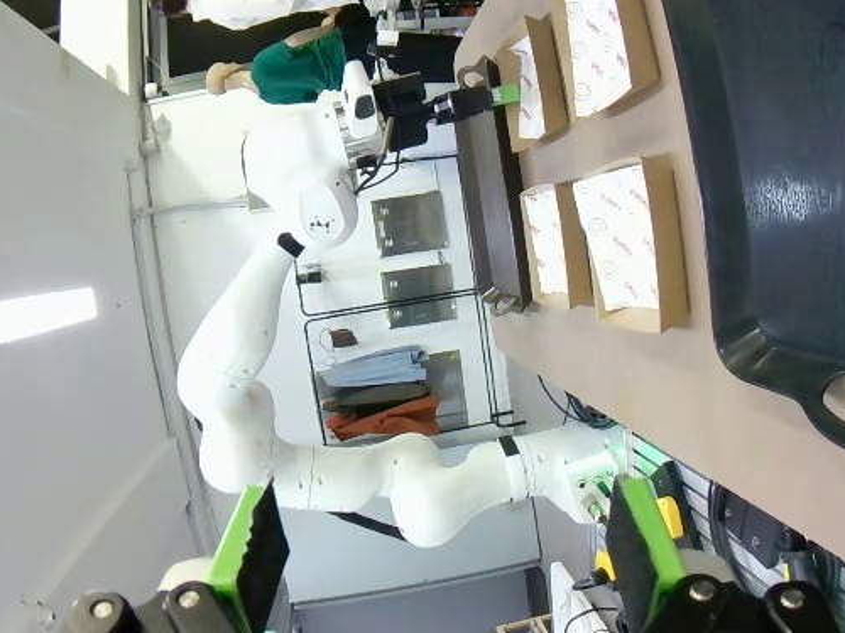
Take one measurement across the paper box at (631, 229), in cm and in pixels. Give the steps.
Physical size ≈ 14.4 cm
Edges: (619, 164), (650, 331)
Apparent size = sqrt((650 - 619)^2 + (331 - 164)^2) = 170 px
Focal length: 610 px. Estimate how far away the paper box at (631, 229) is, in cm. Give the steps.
Distance from the camera = focal length * physical size / apparent size = 610 * 14.4 / 170 = 51.7 cm
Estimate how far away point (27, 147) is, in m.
2.508
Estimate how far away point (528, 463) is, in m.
1.004
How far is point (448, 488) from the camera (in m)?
0.963
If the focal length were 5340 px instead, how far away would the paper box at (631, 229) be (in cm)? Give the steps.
Distance from the camera = focal length * physical size / apparent size = 5340 * 14.4 / 170 = 452.3 cm
